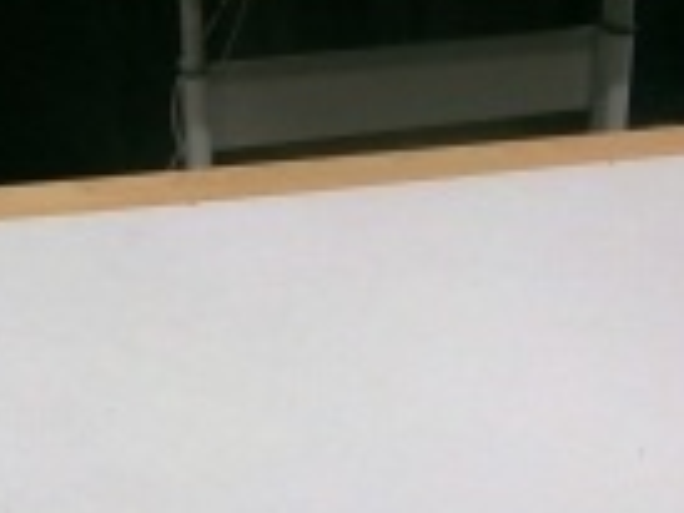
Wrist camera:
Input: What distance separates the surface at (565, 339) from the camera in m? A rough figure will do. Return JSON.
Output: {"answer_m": 0.4}
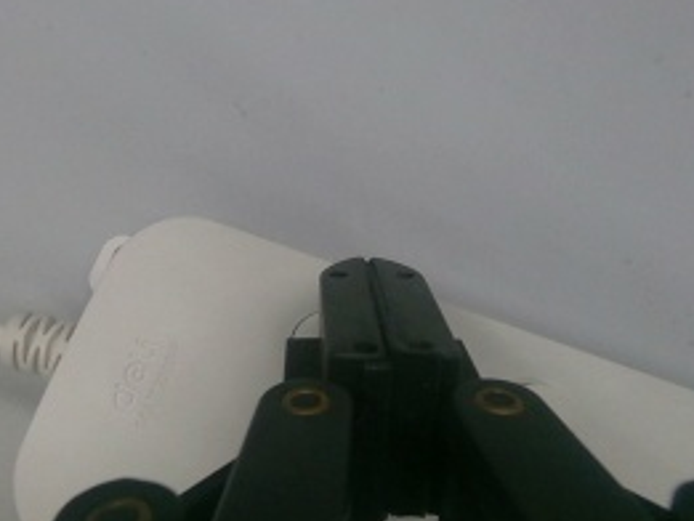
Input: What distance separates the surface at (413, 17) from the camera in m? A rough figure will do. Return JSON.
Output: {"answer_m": 0.2}
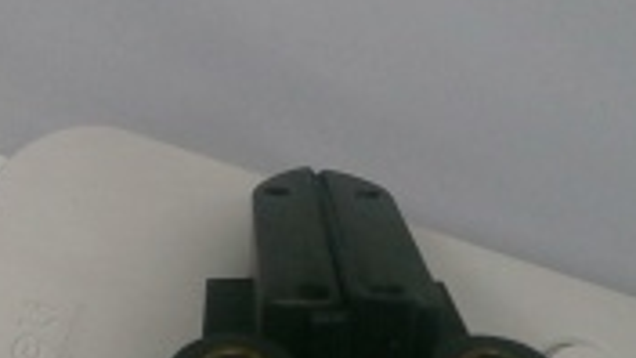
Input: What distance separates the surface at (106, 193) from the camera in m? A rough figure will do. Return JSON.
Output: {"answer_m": 0.1}
